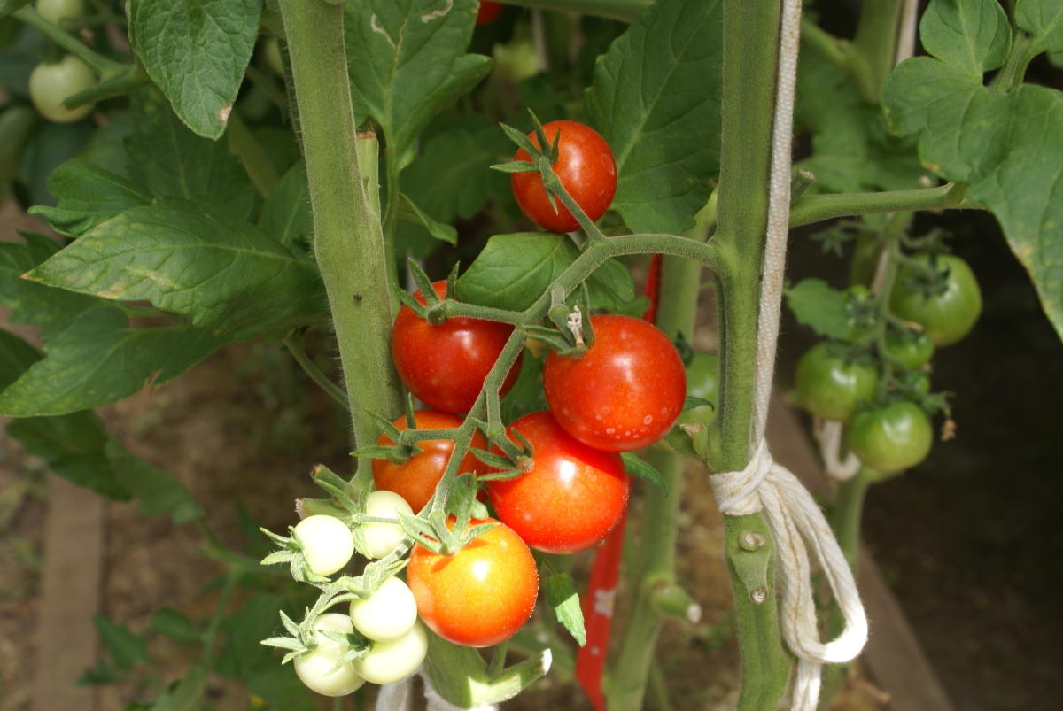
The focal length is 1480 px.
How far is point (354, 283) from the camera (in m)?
0.304
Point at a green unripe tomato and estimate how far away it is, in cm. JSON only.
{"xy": [942, 303], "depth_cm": 46.7}
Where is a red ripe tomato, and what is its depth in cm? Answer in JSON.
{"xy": [560, 490], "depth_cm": 29.8}
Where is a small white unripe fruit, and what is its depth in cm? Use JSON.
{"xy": [328, 660], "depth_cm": 29.0}
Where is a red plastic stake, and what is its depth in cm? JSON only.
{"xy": [608, 563], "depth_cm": 43.6}
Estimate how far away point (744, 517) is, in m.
0.331
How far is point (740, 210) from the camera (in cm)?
30.3
